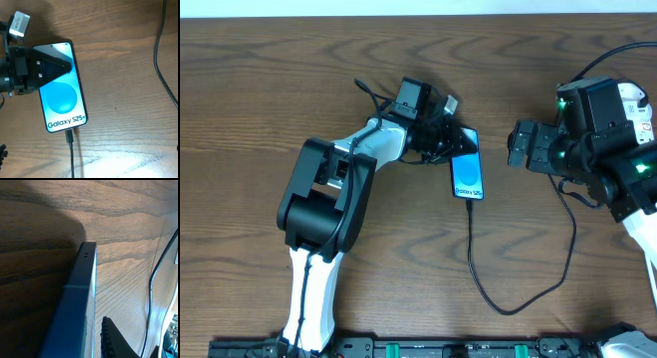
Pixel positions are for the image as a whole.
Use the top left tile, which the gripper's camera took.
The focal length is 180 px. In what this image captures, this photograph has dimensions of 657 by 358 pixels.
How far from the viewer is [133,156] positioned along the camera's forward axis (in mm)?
313

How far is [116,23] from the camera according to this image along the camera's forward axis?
0.33 metres

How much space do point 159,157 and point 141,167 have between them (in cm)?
3.4

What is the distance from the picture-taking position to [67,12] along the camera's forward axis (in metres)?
0.35

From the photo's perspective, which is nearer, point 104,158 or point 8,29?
point 8,29

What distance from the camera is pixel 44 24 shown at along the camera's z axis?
362 mm

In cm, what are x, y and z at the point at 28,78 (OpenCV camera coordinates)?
(-9.3, -1.6, 27.2)

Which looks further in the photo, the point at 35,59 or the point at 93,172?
the point at 93,172

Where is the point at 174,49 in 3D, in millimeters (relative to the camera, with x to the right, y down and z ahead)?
(142, -66, 301)

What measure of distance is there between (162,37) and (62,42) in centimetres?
18.3

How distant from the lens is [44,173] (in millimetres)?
356

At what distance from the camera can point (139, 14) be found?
1.037ft

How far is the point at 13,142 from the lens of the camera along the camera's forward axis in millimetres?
375

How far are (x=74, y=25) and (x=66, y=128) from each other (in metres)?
0.20

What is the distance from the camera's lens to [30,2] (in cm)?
37.2

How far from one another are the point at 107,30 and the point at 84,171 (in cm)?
26.4

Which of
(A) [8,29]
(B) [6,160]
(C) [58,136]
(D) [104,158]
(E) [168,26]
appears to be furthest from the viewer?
(B) [6,160]
